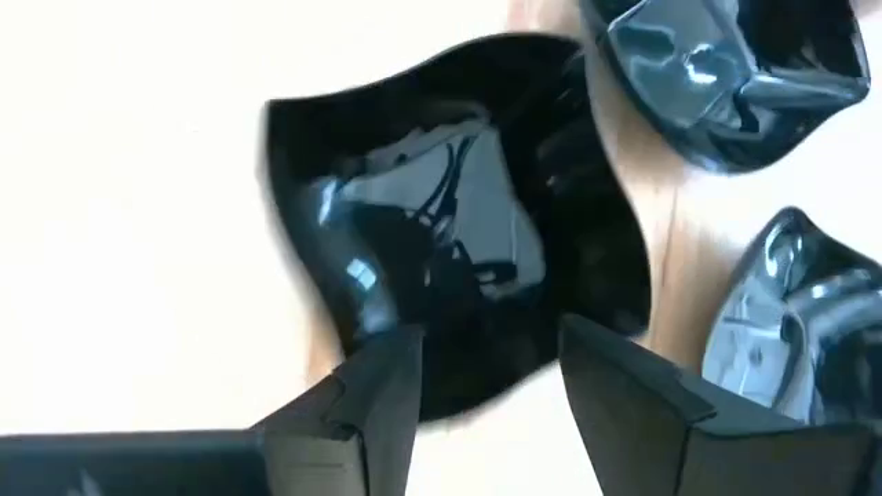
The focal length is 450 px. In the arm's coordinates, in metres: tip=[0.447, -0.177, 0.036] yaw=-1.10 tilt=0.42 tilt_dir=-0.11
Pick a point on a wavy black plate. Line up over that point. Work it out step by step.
Wavy black plate: pixel (455, 262)
Where the gripper would land: (454, 313)
Error right in the image ~ 0.000 m
Error up in the image ~ 0.016 m
Image right, in the arm's axes = (cos(yaw), sin(yaw)) = (cos(-1.10), sin(-1.10)) = (0.454, -0.891)
Image up, in the arm's axes = (-sin(yaw), cos(yaw)) = (0.891, 0.454)
Move = error right * image right + error up * image up = 0.000 * (0.454, -0.891) + 0.016 * (0.891, 0.454) = (0.014, 0.007) m
New position = tip + move = (0.447, -0.177) + (0.014, 0.007) = (0.461, -0.170) m
Length of the move = sqrt(0.014**2 + 0.007**2) = 0.016 m
Lined up before moving (within 0.02 m)? 0.016 < 0.02, so yes
